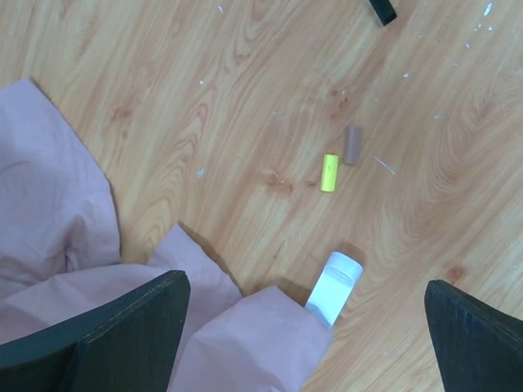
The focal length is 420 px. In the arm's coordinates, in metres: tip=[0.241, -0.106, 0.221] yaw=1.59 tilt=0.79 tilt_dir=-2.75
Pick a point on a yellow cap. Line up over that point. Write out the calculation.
Yellow cap: at (330, 158)
Where the gripper would land: (394, 219)
Error right in the image ≈ -0.053 m
Error up in the image ≈ 0.049 m
Image right, in the arm's axes = (cos(yaw), sin(yaw)) = (cos(1.59), sin(1.59)) = (-0.019, 1.000)
Image up, in the arm's axes = (-sin(yaw), cos(yaw)) = (-1.000, -0.019)
Move = error right × image right + error up × image up = -0.053 × (-0.019, 1.000) + 0.049 × (-1.000, -0.019) = (-0.048, -0.054) m
Target = tip + move = (0.241, -0.106) + (-0.048, -0.054) = (0.193, -0.160) m
Distance to move = √((-0.048)² + (-0.054)²) = 0.072 m
Lined up before the move (within 0.02 m)? 0.072 ≥ 0.02, so no
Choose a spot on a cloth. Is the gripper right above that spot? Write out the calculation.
Cloth: at (7, 260)
Where the gripper would land: (394, 219)
Error right in the image ≈ -0.381 m
Error up in the image ≈ -0.058 m
Image right, in the arm's axes = (cos(yaw), sin(yaw)) = (cos(1.59), sin(1.59)) = (-0.019, 1.000)
Image up, in the arm's axes = (-sin(yaw), cos(yaw)) = (-1.000, -0.019)
Move = error right × image right + error up × image up = -0.381 × (-0.019, 1.000) + (-0.058) × (-1.000, -0.019) = (0.065, -0.380) m
Target = tip + move = (0.241, -0.106) + (0.065, -0.380) = (0.306, -0.486) m
Distance to move = √(0.065² + (-0.380)²) = 0.386 m
Lined up (within 0.02 m)? 0.386 ≥ 0.02, so no
